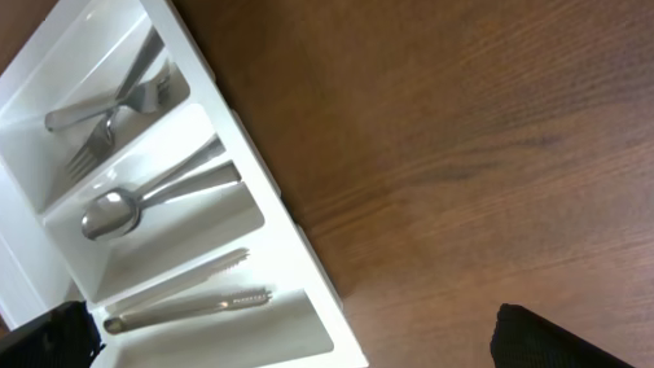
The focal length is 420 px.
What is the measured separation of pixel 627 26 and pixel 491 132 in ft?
0.274

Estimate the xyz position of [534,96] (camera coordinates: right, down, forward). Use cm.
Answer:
(11.9, -5.1, 25.2)

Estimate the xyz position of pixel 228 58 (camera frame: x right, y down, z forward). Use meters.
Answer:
(-0.075, -0.095, 0.310)

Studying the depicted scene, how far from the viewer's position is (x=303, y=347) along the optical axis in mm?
318

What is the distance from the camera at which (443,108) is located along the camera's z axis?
271mm

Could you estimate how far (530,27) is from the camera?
0.789 ft

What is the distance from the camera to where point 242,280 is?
37.1 cm

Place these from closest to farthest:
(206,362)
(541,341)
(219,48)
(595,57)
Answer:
(541,341), (595,57), (219,48), (206,362)

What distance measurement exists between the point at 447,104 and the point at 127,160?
0.251 m

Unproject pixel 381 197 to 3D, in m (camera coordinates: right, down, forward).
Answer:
(0.038, 0.009, 0.305)

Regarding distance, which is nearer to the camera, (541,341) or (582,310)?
(541,341)

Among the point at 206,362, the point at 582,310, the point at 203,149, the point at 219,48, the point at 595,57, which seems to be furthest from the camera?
the point at 206,362

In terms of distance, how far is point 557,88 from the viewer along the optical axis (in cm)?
24.6

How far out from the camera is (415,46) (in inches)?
10.39

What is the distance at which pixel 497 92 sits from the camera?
0.845 feet

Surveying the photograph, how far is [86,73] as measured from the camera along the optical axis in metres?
0.354

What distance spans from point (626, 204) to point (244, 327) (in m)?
0.298

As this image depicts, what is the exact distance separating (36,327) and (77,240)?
380mm

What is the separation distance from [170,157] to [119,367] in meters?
0.277

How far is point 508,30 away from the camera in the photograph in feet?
0.803

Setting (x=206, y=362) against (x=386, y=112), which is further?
(x=206, y=362)

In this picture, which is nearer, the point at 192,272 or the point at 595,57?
the point at 595,57

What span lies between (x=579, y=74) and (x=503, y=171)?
6.8 centimetres
